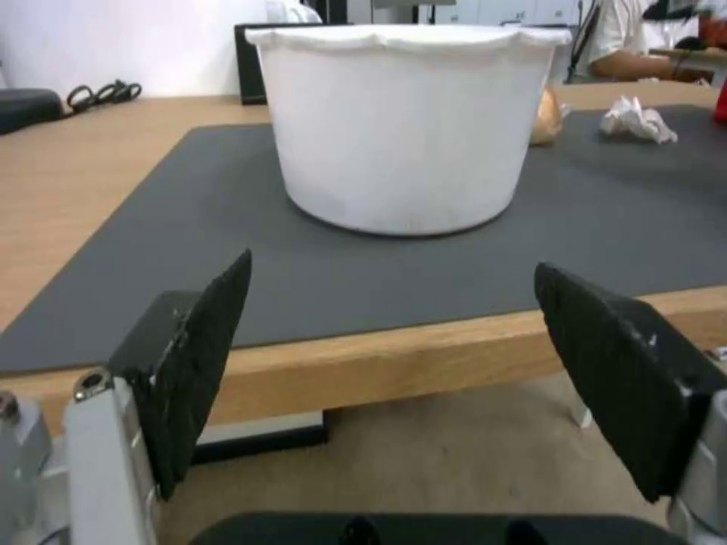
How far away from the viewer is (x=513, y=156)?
0.824 ft

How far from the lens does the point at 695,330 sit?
0.21 m

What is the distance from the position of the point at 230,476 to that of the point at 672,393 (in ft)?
3.81

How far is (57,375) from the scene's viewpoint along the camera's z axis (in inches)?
6.36

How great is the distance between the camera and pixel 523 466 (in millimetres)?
1061

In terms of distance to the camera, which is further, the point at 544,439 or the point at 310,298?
the point at 544,439

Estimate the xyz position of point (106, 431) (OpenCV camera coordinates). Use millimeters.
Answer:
(-47, 22, 67)

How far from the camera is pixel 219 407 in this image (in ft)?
0.60

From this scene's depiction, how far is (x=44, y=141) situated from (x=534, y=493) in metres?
1.17

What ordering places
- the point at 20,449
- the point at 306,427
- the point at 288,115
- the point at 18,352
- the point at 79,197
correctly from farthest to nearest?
1. the point at 306,427
2. the point at 79,197
3. the point at 288,115
4. the point at 18,352
5. the point at 20,449

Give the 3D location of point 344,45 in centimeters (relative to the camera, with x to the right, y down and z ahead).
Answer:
(-1.0, -8.7, 18.9)

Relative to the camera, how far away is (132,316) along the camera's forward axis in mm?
191

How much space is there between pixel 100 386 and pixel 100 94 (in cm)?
72.9

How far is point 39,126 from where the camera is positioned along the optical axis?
0.52m

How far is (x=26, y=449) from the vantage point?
71 millimetres

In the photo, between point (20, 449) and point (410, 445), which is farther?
point (410, 445)

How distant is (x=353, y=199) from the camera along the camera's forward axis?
0.772 ft

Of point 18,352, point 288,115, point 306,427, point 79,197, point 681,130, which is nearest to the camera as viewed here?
point 18,352

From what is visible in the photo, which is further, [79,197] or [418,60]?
[79,197]

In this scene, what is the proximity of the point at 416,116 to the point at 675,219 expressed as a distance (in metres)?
0.21

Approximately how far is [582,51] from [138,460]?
2.58m

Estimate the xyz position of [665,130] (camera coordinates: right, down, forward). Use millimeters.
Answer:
(339, -120, 416)

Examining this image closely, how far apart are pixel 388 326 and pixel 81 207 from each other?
27.5 cm
